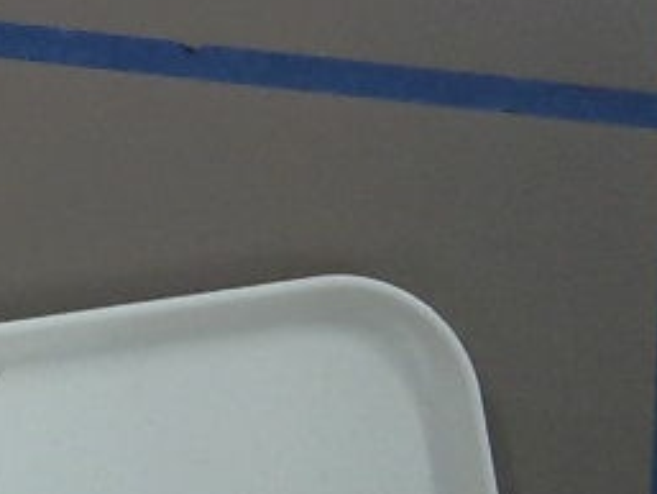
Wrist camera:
- Work out how far the surface at (106,403) is from the camera's viewpoint. Tell me briefly.
- 29.4 cm.
- Is the surface at (121,211) less than 38 cm out from the lens? Write 1 for yes and 0 for no.
- 1
- does the surface at (591,257) exceed 53 cm in distance from the camera
Write 1 for yes and 0 for no.
- 0
